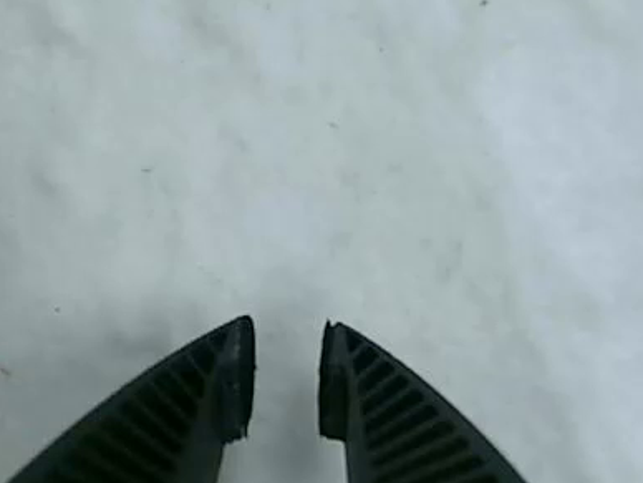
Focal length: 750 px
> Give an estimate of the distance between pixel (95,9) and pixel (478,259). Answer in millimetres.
121 mm
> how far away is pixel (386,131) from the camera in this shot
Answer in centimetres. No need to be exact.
20 cm
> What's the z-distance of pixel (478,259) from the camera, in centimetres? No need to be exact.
19 cm
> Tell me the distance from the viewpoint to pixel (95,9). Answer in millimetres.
199 mm
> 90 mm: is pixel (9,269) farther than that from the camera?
yes
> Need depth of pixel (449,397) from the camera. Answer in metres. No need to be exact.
0.19 m
